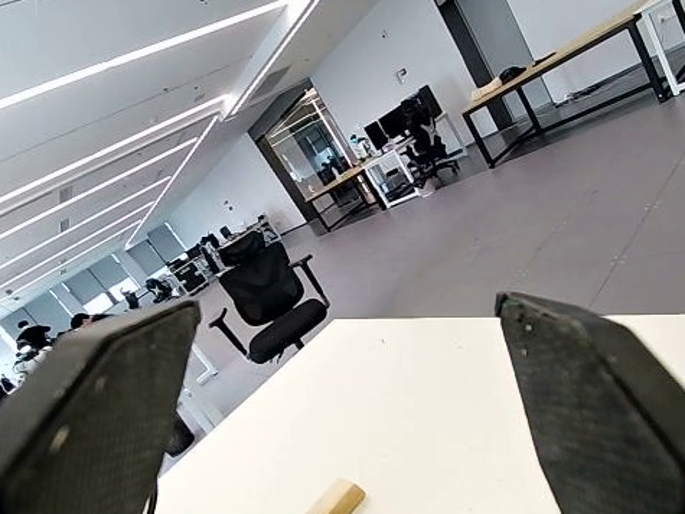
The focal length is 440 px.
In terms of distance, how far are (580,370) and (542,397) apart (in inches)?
0.64

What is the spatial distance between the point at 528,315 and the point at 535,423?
0.85 inches

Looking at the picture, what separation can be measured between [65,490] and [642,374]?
0.08 m

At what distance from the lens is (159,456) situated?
0.08 meters

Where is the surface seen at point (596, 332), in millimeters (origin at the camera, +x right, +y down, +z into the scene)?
(40, 12, 68)

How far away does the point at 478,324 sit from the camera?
623 mm

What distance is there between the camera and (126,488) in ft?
0.23

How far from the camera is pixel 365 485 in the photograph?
1.568 ft

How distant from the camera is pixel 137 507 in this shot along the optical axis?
74mm

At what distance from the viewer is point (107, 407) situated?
6.6 centimetres

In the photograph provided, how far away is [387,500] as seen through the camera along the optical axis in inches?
17.34

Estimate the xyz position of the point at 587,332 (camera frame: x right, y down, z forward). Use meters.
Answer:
(0.039, 0.012, 0.068)

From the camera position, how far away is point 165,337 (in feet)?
0.27

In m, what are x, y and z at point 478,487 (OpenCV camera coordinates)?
(0.122, 0.206, 0.386)

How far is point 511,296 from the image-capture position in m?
0.10
